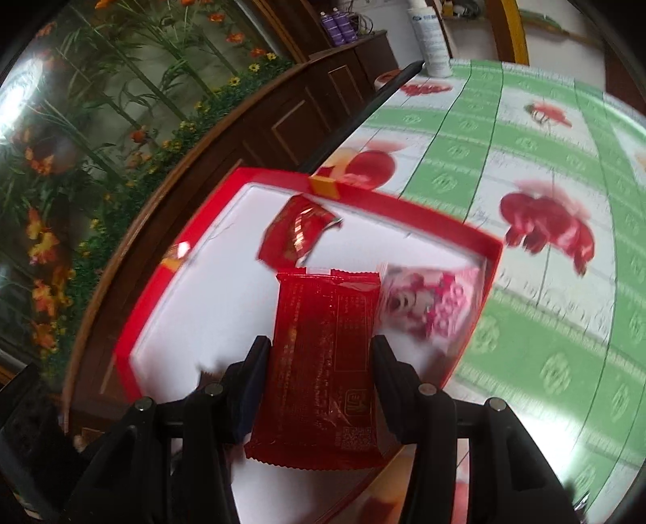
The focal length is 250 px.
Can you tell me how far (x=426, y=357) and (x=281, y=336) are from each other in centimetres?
7.9

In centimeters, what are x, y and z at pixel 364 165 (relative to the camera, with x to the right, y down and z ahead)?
(4.5, -11.1, 22.3)

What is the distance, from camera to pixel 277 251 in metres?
0.185

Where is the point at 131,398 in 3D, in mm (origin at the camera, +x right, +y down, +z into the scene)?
(-184, 118, 169)

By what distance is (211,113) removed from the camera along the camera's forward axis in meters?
0.707

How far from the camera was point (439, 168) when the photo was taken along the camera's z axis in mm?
184

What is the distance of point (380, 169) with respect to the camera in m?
0.211

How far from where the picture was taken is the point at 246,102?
0.743m

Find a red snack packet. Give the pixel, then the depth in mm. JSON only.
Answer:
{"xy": [319, 371], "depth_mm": 107}

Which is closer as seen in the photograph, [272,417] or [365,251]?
[272,417]

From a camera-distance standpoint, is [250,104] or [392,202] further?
[250,104]

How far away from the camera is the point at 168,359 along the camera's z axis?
0.666ft

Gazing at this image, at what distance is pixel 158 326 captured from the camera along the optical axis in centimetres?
23.1

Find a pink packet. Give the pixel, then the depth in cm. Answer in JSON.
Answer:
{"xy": [428, 302], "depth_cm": 11.4}

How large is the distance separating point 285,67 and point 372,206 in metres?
1.093

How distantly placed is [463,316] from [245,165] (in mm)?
939

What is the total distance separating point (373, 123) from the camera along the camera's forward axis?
256 millimetres

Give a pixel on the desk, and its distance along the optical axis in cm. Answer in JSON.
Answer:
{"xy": [525, 242], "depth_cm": 12.4}

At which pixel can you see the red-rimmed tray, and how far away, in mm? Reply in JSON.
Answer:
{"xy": [436, 220], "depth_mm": 136}

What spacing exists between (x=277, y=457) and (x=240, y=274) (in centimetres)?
15.4

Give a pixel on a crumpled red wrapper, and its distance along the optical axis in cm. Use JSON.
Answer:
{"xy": [297, 234], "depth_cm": 17.5}

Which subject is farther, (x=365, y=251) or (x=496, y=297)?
(x=365, y=251)
